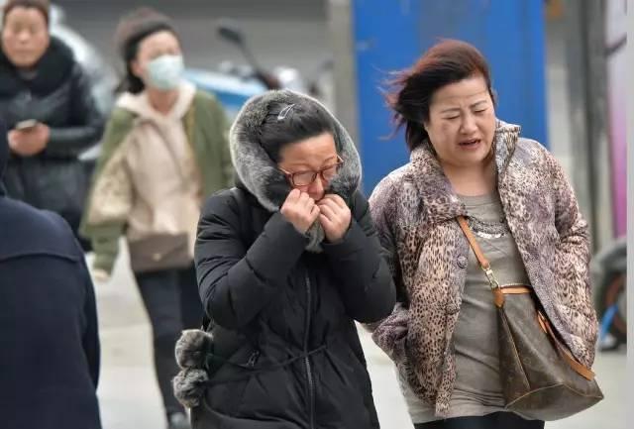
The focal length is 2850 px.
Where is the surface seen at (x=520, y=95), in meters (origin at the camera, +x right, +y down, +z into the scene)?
(1.22, -0.71, 17.02)

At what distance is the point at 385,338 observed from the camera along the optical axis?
7676mm

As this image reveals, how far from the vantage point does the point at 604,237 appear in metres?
16.3

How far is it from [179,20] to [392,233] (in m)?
52.8

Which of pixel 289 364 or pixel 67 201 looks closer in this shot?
pixel 289 364

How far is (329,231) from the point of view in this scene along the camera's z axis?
6820 mm

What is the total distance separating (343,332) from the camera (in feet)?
23.3

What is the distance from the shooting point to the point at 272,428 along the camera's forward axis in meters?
6.84

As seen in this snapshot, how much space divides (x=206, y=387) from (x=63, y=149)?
6048 millimetres

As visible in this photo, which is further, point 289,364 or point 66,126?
point 66,126

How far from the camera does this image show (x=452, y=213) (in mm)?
7547

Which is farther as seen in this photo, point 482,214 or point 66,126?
point 66,126

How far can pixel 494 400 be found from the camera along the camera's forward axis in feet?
24.8

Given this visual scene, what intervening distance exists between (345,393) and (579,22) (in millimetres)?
9769

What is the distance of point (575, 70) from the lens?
16609 mm

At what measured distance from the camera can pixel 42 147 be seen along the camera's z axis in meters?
12.9

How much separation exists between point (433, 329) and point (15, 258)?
1.11 meters

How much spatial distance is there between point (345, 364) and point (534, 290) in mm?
668

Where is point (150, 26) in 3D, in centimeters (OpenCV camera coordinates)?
(-74, -84, 1266)

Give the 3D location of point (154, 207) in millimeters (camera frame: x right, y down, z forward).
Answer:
(-710, -30, 12414)

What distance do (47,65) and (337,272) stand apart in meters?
6.40
